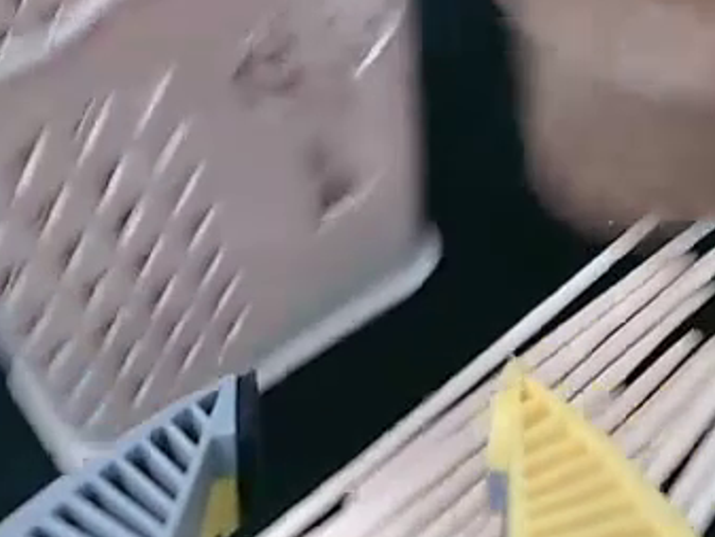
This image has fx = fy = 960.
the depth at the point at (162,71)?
Depth: 0.206 meters.
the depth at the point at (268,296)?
Depth: 0.278 meters.
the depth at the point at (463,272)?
Depth: 0.323 meters.
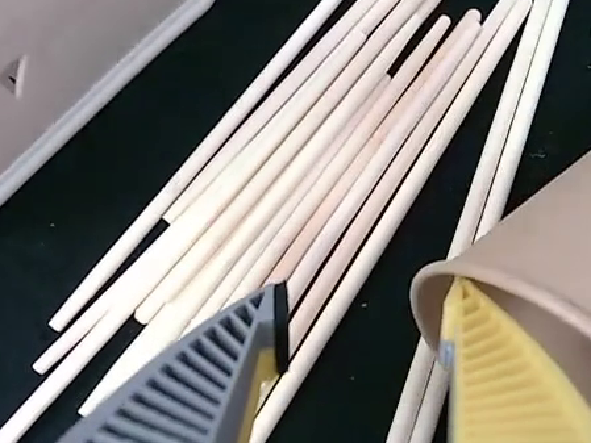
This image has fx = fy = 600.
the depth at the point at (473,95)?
Depth: 0.191 meters.
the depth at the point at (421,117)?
Depth: 0.190 meters.
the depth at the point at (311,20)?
Depth: 0.207 meters.
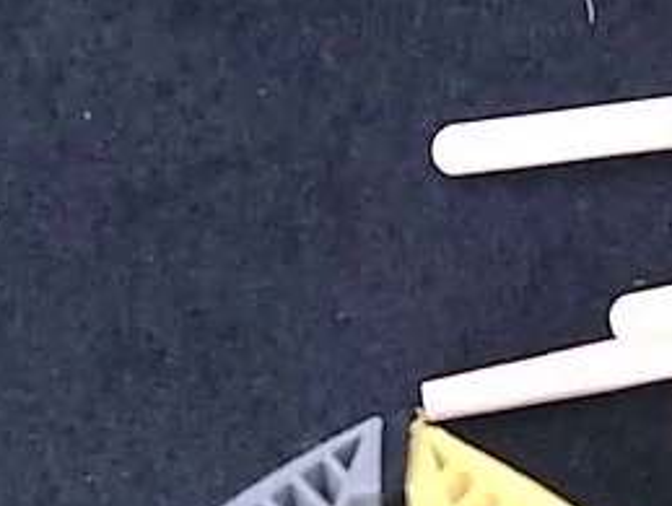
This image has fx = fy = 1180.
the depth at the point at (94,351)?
Depth: 0.139 meters.
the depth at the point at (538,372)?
Depth: 0.128 meters.
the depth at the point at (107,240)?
Depth: 0.140 meters.
